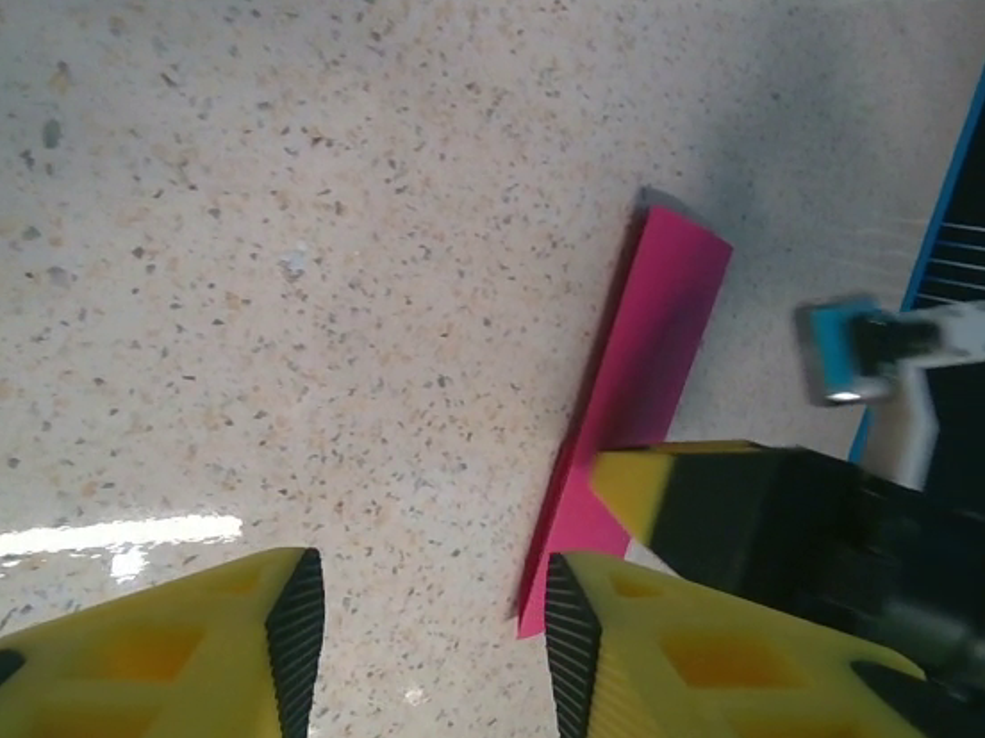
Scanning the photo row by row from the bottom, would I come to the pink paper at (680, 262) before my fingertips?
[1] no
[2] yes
1
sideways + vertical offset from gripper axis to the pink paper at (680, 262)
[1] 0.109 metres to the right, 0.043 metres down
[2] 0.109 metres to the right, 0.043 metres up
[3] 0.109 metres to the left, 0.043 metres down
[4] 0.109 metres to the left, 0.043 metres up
1
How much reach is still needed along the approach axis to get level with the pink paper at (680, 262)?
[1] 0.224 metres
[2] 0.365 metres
1
